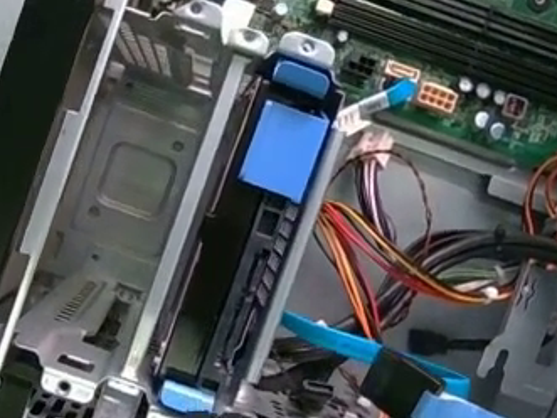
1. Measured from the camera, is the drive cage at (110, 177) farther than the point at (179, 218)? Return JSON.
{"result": true}
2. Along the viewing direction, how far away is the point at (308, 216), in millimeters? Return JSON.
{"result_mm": 221}
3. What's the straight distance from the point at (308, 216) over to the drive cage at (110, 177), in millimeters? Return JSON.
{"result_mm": 167}
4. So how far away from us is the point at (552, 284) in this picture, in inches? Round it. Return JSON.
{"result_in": 13}
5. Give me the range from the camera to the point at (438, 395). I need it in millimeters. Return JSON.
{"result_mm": 162}
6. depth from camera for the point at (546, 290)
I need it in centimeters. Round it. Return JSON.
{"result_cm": 33}
